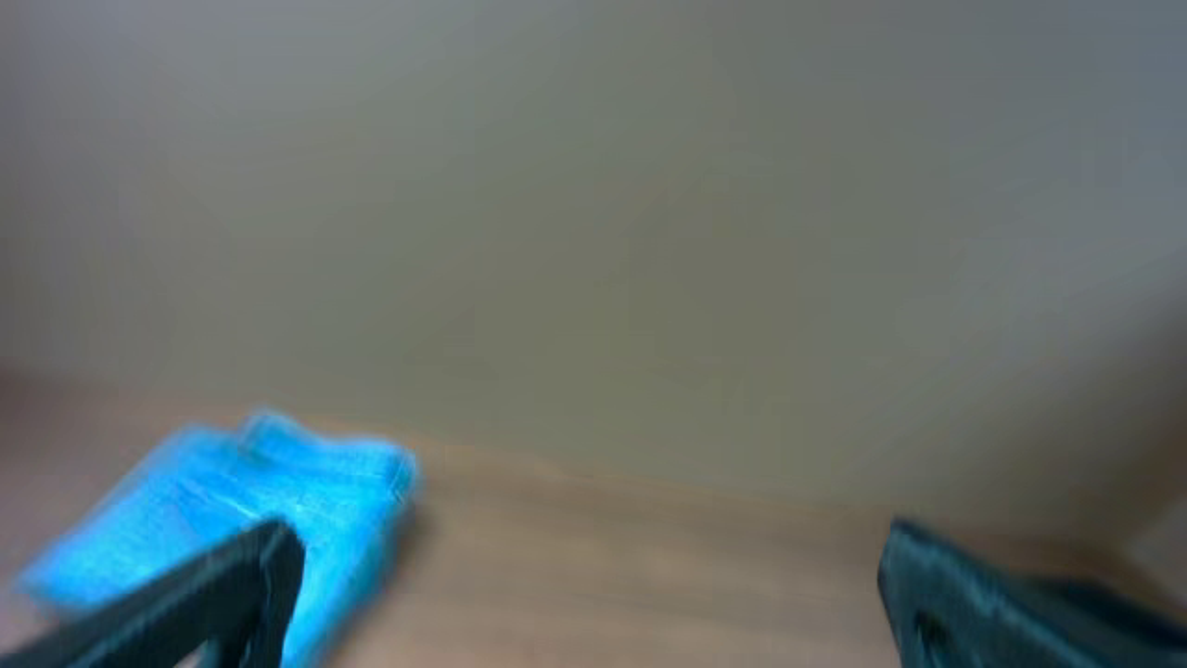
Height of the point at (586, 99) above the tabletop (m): 0.425
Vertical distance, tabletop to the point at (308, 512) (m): 0.052
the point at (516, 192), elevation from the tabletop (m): 0.319
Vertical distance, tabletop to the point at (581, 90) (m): 0.433
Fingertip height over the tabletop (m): 0.387
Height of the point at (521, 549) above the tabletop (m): 0.000
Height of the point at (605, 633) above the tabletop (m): 0.000
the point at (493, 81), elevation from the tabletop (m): 0.420
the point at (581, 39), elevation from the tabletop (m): 0.477
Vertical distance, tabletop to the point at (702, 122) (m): 0.433
